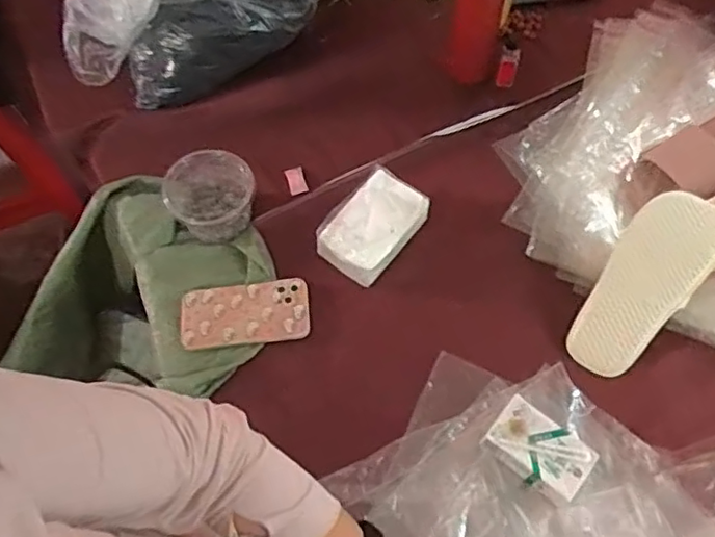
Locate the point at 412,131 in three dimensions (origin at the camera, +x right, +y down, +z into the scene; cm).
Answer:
(7.7, -19.2, 89.0)

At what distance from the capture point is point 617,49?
0.923m

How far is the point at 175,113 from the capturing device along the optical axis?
2.962 feet

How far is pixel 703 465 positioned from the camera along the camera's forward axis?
1.948ft

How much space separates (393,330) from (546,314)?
190mm

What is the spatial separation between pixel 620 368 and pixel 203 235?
540 millimetres

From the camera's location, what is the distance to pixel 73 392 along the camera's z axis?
0.350 metres

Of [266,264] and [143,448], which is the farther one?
[266,264]

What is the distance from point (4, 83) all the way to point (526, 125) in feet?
3.082

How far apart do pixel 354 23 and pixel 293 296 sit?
47.7 cm

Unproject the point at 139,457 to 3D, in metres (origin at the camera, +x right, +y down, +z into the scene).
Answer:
(-0.120, 0.104, 0.348)

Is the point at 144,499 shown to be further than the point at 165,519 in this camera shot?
No

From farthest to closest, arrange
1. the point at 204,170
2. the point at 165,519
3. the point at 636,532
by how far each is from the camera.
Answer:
1. the point at 204,170
2. the point at 636,532
3. the point at 165,519

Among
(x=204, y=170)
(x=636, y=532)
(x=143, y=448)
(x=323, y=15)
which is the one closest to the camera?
(x=143, y=448)

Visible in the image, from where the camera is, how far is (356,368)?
0.764m

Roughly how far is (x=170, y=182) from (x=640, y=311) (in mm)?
600

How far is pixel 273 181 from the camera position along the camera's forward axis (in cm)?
88.5

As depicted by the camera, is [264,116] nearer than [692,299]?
No

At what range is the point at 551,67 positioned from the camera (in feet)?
3.181

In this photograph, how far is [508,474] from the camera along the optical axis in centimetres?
70.9

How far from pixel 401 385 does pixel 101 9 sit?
0.619 m

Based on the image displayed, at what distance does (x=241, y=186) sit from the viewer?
0.807m

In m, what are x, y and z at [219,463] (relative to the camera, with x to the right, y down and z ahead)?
(-0.088, 0.125, 0.405)
